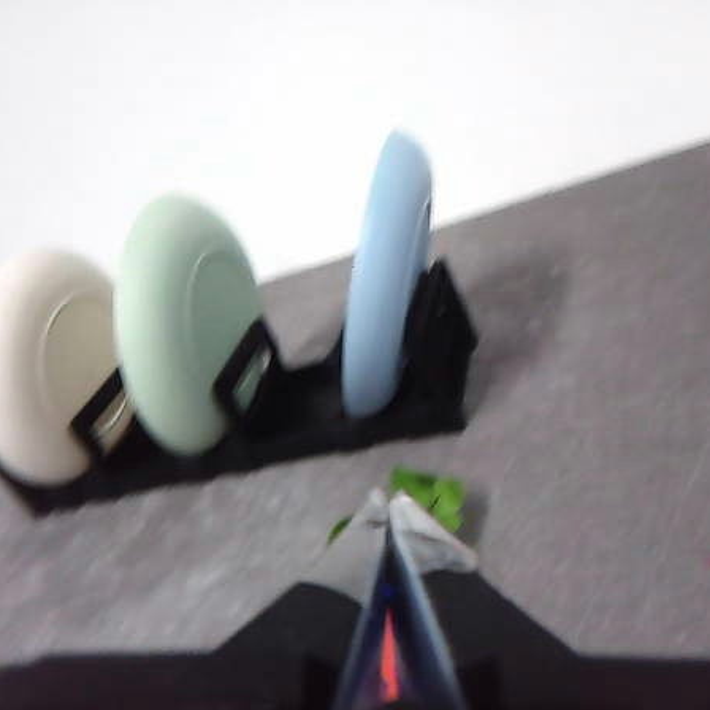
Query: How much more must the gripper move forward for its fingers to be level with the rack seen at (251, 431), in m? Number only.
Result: 0.380
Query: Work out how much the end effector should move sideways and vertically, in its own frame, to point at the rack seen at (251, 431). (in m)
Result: left: 0.105, down: 0.164
